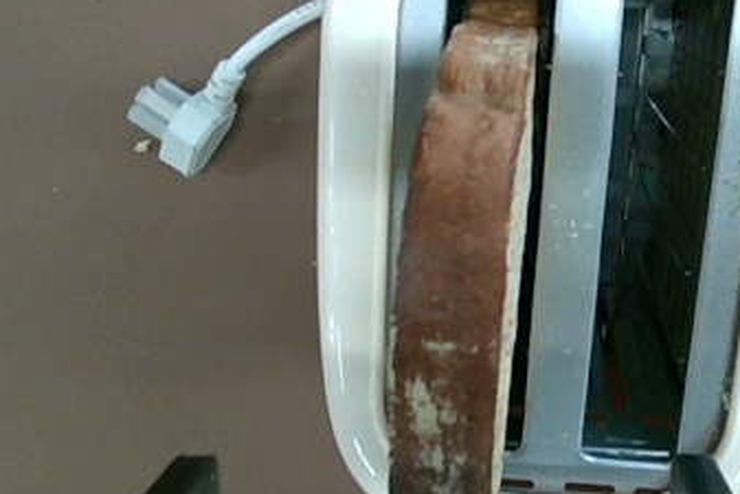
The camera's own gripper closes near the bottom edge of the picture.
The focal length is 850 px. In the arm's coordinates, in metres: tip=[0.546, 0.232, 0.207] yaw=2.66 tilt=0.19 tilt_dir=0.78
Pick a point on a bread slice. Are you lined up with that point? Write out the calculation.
Bread slice: at (471, 172)
Spot straight below the gripper: (445, 480)
Error right in the image ≈ 0.007 m
Error up in the image ≈ 0.064 m
Image right, in the arm's axes = (cos(yaw), sin(yaw)) = (cos(2.66), sin(2.66)) = (-0.886, 0.463)
Image up, in the arm's axes = (-sin(yaw), cos(yaw)) = (-0.463, -0.886)
Move = error right × image right + error up × image up = 0.007 × (-0.886, 0.463) + 0.064 × (-0.463, -0.886) = (-0.036, -0.053) m
Goal = tip + move = (0.546, 0.232) + (-0.036, -0.053) = (0.510, 0.179) m
Length of the move = √((-0.036)² + (-0.053)²) = 0.064 m
Lined up (within 0.02 m)? 0.064 ≥ 0.02, so no
